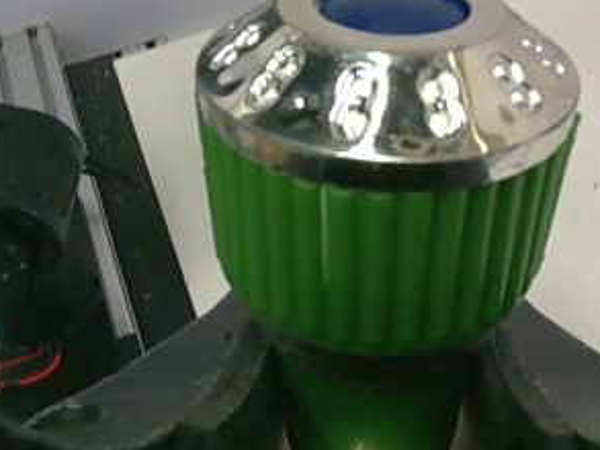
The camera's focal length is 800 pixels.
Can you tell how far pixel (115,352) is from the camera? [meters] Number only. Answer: 0.488
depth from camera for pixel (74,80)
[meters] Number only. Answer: 0.668
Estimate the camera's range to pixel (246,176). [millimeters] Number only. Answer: 83
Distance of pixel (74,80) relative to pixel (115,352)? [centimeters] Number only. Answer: 27.5
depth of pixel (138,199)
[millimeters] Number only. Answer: 566
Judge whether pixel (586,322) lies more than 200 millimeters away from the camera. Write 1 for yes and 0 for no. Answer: 1
